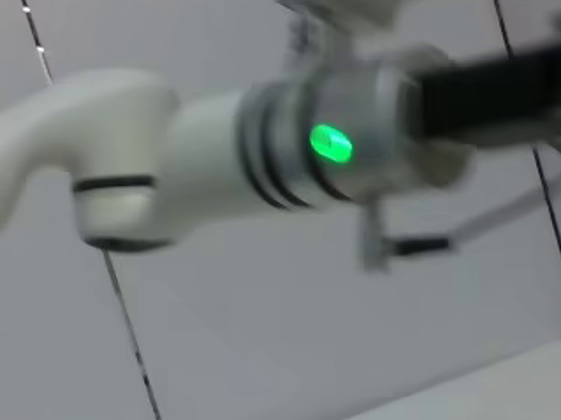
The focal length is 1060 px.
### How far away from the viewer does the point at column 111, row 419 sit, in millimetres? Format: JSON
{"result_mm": 925}

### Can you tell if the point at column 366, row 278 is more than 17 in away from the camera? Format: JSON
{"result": true}

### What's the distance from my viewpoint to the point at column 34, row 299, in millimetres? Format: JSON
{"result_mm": 910}

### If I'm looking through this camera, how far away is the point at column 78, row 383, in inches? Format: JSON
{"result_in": 36.2}

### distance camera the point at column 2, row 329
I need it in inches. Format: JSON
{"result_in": 35.6}

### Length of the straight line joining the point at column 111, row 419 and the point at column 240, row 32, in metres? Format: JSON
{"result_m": 0.357}

